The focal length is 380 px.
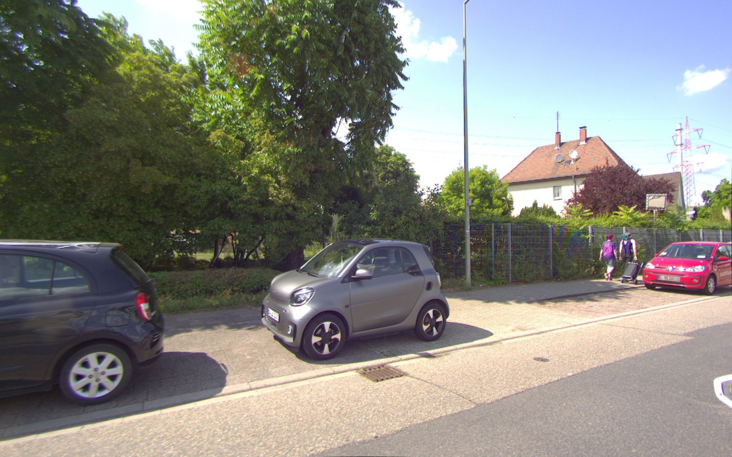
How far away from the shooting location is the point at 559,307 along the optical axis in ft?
28.2

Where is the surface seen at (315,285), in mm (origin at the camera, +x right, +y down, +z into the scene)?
(-716, 711, 5078)

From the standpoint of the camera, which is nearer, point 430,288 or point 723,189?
point 430,288

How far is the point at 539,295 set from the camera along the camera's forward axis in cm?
989

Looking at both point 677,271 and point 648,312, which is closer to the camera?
point 648,312

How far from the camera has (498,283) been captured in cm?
1197

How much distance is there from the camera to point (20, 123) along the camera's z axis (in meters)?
9.04

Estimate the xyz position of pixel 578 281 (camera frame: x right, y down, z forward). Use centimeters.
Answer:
(694, 161, 1245)

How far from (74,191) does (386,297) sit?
302 inches

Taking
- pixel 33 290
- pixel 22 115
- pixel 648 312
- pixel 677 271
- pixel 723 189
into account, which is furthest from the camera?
pixel 723 189

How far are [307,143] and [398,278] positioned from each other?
5.74m

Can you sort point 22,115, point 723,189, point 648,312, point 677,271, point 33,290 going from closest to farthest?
1. point 33,290
2. point 648,312
3. point 22,115
4. point 677,271
5. point 723,189

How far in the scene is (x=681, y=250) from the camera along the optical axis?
12428 mm

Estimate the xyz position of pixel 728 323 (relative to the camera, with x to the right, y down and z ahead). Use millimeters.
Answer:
(6465, 1603, 6746)

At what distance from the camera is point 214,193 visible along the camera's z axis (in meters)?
8.80

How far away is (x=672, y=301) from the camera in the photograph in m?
9.25

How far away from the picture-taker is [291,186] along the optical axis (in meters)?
11.2

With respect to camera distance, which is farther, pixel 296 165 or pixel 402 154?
pixel 402 154

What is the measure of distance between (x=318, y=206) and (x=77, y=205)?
216 inches

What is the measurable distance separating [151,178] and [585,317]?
31.8 feet

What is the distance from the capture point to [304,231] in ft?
35.7

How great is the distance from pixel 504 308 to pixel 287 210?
18.6 feet

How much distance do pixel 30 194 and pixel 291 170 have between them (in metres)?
6.32
